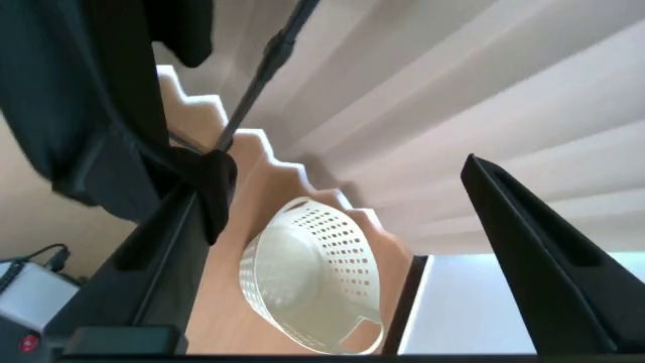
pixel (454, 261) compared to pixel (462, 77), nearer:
Pixel (462, 77)
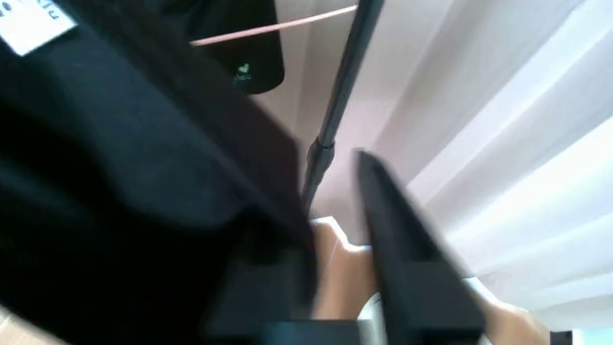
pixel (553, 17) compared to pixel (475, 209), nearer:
Pixel (553, 17)
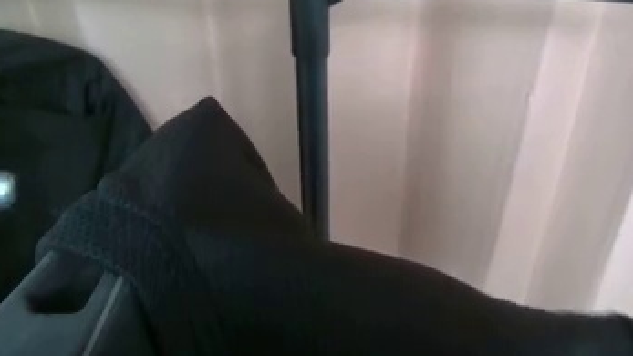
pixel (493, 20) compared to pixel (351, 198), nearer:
Pixel (493, 20)
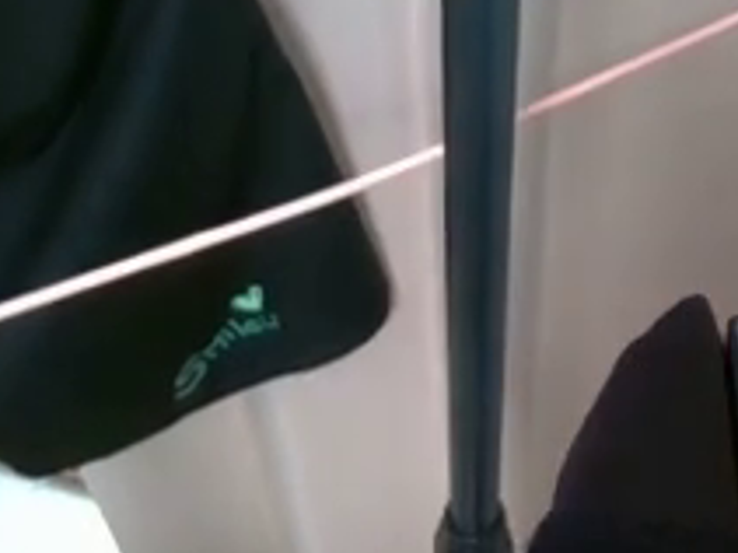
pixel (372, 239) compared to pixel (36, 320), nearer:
Pixel (36, 320)
